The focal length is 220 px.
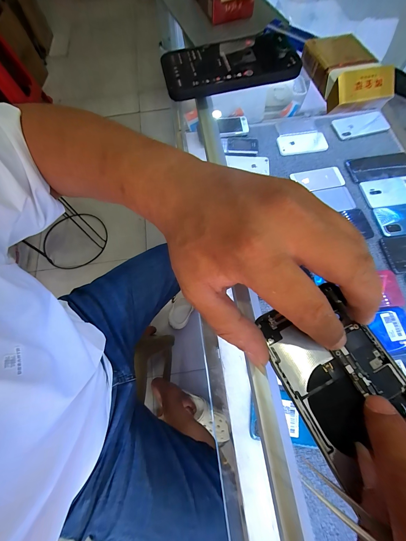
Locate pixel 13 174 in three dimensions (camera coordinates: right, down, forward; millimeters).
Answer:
(-184, -93, 215)

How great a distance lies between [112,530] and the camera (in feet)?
1.261

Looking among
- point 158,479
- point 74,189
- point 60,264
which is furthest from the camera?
point 60,264

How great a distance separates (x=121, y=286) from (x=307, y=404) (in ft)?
1.648

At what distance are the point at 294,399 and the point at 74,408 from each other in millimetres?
268

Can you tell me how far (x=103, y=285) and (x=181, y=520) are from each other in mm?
490

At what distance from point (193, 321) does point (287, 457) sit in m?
0.917

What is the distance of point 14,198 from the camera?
216mm

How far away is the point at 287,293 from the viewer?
0.110 m

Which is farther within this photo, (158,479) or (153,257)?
(153,257)

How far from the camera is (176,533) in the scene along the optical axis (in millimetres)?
397

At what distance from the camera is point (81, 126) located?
0.728 ft

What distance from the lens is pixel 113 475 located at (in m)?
0.404

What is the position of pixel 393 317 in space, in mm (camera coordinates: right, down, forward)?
(355, 88, 411)

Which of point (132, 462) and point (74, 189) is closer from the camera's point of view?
point (74, 189)

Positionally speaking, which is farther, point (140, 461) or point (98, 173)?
point (140, 461)

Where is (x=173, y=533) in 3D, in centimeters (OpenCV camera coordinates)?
(-5.3, 47.2, 39.6)

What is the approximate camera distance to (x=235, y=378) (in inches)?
15.75

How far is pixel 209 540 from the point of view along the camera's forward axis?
0.400 m

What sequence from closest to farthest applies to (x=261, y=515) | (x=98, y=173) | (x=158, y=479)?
(x=98, y=173) → (x=261, y=515) → (x=158, y=479)

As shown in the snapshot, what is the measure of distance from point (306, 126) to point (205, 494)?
34.87 inches

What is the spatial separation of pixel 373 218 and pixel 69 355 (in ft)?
2.097

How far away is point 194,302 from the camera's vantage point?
0.141m
